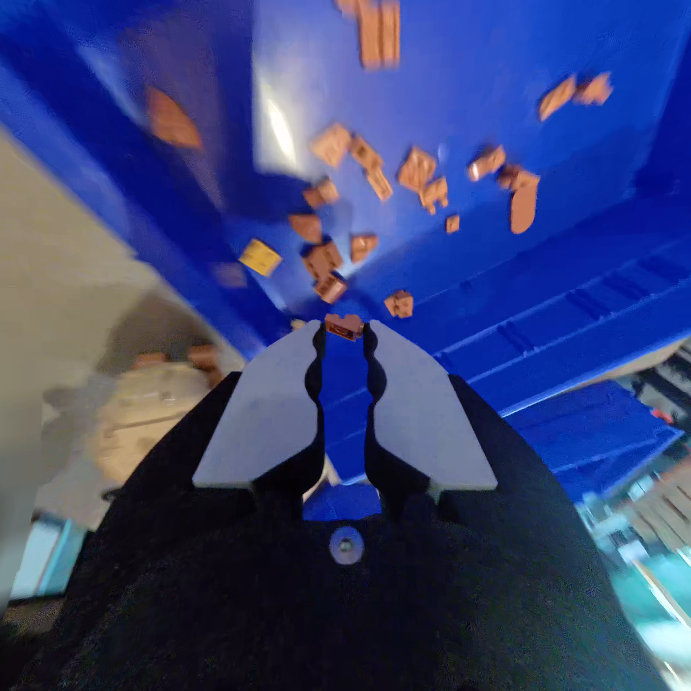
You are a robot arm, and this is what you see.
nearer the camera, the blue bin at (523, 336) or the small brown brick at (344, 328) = small brown brick
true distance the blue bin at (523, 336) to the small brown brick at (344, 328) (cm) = 11.9
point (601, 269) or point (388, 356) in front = point (388, 356)
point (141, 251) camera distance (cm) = 11.1
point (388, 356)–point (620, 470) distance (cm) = 53.4
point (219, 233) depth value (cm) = 15.6
